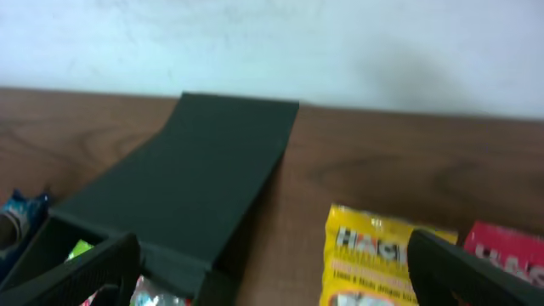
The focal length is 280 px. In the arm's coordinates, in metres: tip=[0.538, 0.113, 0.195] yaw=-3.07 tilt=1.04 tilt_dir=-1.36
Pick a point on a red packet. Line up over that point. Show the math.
Red packet: at (512, 249)
Where the gripper would land: (321, 305)
Offset right in the picture ~ 0.163 m
Offset up in the picture ~ 0.036 m
Picture right, in the arm's axes = (cos(yaw), sin(yaw)) = (cos(-3.07), sin(-3.07)) = (-0.997, -0.072)
Picture up, in the arm's axes = (-sin(yaw), cos(yaw)) = (0.072, -0.997)
Move = offset right * picture right + offset up * picture up = 0.163 * (-0.997, -0.072) + 0.036 * (0.072, -0.997) = (-0.160, -0.048) m
Goal = tip + move = (0.538, 0.113) + (-0.160, -0.048) = (0.378, 0.065) m
Distance to move = sqrt((-0.160)**2 + (-0.048)**2) = 0.167 m
Lined up before moving (within 0.02 m)? 0.167 >= 0.02, so no
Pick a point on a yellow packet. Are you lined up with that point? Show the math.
Yellow packet: at (365, 273)
Where the gripper would land: (321, 305)
Offset right in the picture ~ 0.044 m
Offset up in the picture ~ 0.022 m
Picture right, in the arm's axes = (cos(yaw), sin(yaw)) = (cos(-3.07), sin(-3.07)) = (-0.997, -0.072)
Picture up, in the arm's axes = (-sin(yaw), cos(yaw)) = (0.072, -0.997)
Move = offset right * picture right + offset up * picture up = 0.044 * (-0.997, -0.072) + 0.022 * (0.072, -0.997) = (-0.042, -0.025) m
Goal = tip + move = (0.538, 0.113) + (-0.042, -0.025) = (0.496, 0.088) m
Distance to move = sqrt((-0.042)**2 + (-0.025)**2) = 0.049 m
Lined up (within 0.02 m)? 0.049 >= 0.02, so no
